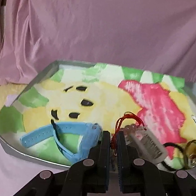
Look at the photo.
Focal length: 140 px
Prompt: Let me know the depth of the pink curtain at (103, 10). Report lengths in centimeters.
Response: about 74 cm

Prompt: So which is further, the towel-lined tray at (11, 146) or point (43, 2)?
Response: point (43, 2)

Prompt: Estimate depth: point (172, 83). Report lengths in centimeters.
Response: about 32 cm

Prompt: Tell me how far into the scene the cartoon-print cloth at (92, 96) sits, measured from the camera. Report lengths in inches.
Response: about 11 in

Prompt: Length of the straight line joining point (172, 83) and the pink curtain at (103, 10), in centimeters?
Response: about 67 cm

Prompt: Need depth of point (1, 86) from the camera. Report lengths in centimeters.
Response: about 64 cm

